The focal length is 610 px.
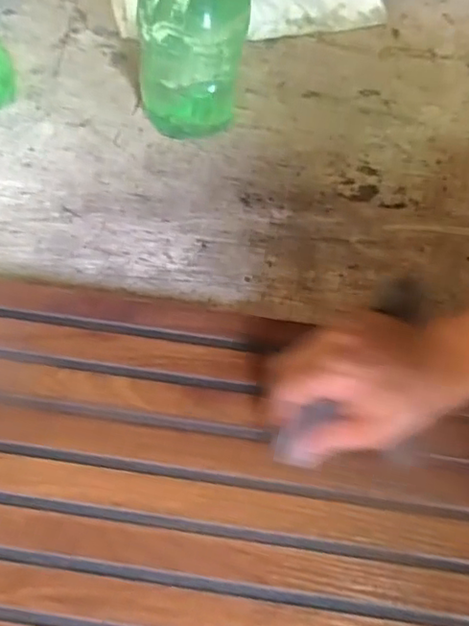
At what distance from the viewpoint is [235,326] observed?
1.482 feet

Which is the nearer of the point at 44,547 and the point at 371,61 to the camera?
the point at 44,547

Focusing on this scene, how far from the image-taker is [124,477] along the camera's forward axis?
400 mm

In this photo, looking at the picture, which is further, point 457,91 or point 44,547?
point 457,91

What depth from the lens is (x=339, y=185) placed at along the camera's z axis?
0.530 meters

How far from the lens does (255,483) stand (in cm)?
40.1

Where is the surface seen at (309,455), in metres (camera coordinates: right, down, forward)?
(0.048, 0.091, 0.391)

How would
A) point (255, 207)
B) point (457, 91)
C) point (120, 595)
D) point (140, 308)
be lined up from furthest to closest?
point (457, 91) > point (255, 207) > point (140, 308) > point (120, 595)

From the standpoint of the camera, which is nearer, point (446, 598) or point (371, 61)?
point (446, 598)

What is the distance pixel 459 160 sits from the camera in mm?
545

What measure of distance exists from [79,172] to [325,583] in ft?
1.244

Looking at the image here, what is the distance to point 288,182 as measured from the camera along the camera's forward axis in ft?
1.733

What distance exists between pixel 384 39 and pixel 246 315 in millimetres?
350

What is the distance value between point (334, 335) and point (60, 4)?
0.480 meters

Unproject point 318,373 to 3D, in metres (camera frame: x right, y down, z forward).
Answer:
(0.052, 0.037, 0.372)

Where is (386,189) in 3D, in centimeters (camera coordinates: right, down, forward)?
(13.2, -10.8, 52.7)

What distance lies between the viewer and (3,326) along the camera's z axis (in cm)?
44.2

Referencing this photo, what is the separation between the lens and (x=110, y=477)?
400 millimetres

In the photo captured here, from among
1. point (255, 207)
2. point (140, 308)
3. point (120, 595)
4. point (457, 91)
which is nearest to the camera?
point (120, 595)

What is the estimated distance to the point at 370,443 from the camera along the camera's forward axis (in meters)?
0.387

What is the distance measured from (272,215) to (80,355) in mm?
198

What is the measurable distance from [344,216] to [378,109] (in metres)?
0.133

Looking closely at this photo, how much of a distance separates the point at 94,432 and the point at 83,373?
0.141 ft
